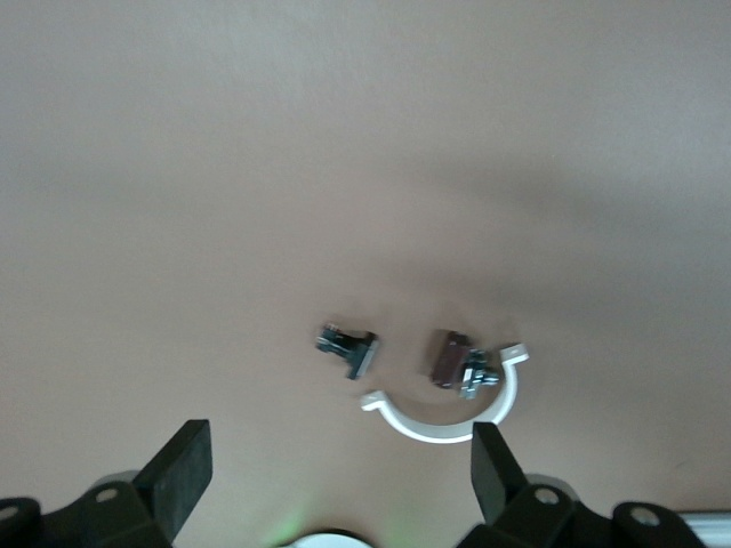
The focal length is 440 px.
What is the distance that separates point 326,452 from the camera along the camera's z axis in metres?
0.588

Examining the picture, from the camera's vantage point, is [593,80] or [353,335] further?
[353,335]

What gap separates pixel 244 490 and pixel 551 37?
26.02 inches

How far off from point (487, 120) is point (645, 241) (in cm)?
20.8

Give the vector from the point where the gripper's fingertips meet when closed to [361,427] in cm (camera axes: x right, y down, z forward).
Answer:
(0.1, 12.9, 40.4)

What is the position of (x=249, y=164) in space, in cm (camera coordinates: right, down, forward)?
(-12.4, -11.8, 45.7)

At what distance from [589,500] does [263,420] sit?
44.5 cm

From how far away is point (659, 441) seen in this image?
0.540 metres

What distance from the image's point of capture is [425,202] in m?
0.457

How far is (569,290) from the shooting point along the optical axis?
479 millimetres

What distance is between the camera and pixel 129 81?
43.6cm

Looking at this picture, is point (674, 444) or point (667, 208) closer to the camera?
point (667, 208)

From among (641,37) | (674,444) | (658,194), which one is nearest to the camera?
(641,37)

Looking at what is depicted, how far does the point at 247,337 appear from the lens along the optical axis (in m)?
0.533

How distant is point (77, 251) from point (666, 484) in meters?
0.781

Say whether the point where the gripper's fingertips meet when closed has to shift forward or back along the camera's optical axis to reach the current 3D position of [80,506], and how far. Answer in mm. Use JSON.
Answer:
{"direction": "back", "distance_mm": 62}

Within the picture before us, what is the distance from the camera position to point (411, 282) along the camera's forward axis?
49.1 centimetres

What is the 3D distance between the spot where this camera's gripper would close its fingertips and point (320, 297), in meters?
0.347

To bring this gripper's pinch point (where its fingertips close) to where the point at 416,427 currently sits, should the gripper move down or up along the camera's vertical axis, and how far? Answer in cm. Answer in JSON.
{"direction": "down", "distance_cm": 12.2}

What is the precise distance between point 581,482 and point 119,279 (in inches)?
24.91

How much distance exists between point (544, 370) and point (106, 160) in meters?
0.540

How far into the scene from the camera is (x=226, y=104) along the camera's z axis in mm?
437

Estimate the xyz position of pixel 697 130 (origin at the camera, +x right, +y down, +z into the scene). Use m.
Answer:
(0.308, -0.139, 0.412)

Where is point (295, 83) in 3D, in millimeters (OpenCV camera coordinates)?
(-71, -188, 426)

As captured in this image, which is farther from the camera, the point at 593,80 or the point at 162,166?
the point at 162,166

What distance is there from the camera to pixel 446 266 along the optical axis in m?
0.481

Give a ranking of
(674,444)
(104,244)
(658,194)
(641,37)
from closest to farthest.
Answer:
(641,37)
(658,194)
(104,244)
(674,444)
